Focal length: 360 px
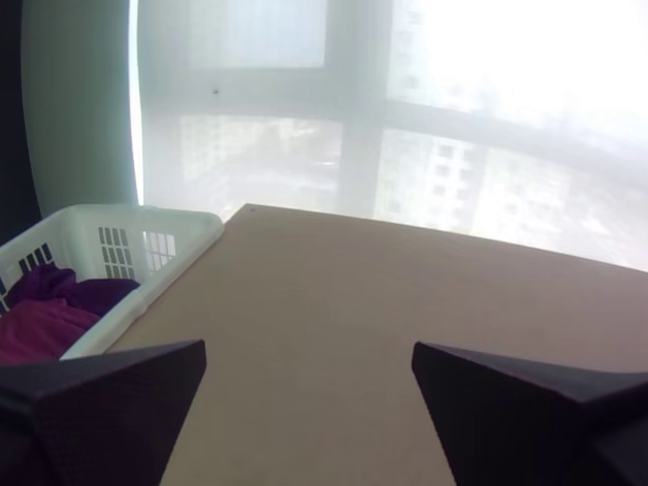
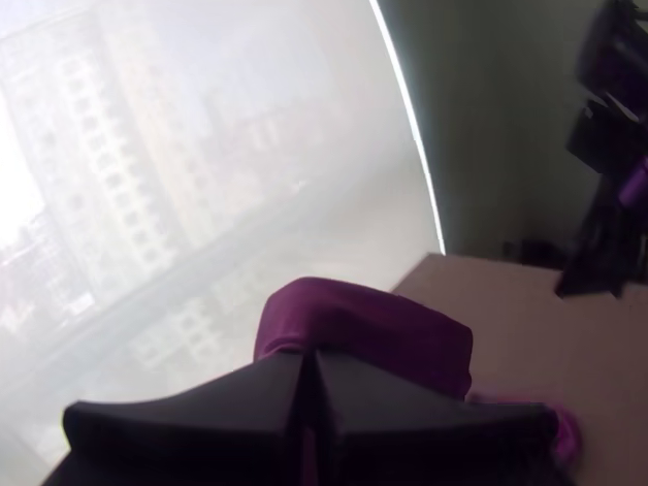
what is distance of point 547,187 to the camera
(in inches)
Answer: Point 547,187 sits about 59.9 inches away.
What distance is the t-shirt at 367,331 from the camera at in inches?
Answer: Looks like 4.4 inches.
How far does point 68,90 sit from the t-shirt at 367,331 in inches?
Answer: Roughly 24.8 inches in a straight line.
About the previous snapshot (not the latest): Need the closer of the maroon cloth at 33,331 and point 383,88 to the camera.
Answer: The maroon cloth at 33,331 is closer.
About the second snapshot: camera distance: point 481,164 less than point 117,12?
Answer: no
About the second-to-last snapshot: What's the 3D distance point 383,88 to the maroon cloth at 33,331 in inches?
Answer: Straight line: 28.1 inches.
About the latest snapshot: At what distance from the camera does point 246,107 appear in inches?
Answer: Depth: 26.4 inches.
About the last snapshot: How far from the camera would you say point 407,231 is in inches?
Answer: 39.7 inches, roughly.
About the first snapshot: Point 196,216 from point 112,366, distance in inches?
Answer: Approximately 20.2 inches.
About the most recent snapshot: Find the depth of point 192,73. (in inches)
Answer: 23.4 inches from the camera.
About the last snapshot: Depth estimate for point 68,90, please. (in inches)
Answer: The camera is 17.7 inches from point 68,90.
